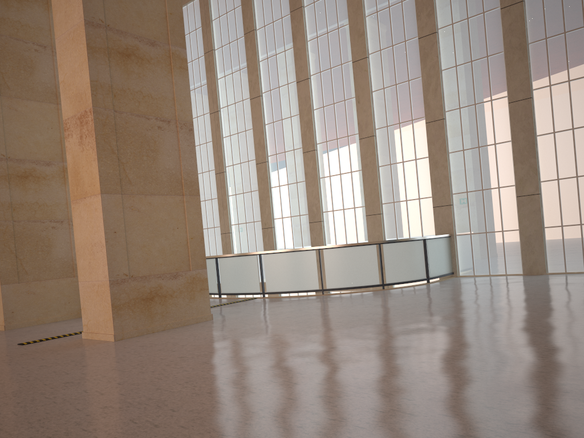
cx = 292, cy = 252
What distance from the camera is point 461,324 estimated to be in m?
10.1

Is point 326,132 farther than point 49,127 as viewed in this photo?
Yes

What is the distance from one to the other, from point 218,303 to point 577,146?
1391 centimetres

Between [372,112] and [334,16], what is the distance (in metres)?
5.16

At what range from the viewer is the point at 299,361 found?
822cm

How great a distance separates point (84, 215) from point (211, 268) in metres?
8.87

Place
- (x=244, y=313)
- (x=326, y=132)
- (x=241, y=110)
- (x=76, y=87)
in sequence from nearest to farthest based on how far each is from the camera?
(x=76, y=87), (x=244, y=313), (x=326, y=132), (x=241, y=110)

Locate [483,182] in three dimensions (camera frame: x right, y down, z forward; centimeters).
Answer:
(748, -271, 1974)

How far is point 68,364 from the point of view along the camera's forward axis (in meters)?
9.74

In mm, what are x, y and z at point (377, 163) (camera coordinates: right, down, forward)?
(3849, -3977, 22630)

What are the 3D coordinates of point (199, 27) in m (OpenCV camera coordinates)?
(-5.45, -13.23, 29.67)

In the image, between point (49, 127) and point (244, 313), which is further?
point (49, 127)

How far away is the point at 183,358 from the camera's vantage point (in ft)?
30.5

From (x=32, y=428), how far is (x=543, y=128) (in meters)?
18.5

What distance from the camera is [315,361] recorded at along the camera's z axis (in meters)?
8.07

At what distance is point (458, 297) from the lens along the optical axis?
14.3 m

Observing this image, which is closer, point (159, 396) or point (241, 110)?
point (159, 396)

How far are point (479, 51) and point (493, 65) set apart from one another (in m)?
0.83

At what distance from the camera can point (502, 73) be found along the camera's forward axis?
19.0 metres

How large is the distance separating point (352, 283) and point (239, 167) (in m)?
12.8

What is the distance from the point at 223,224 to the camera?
2924cm

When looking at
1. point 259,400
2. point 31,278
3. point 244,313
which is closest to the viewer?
point 259,400

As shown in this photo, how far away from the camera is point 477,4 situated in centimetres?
1942
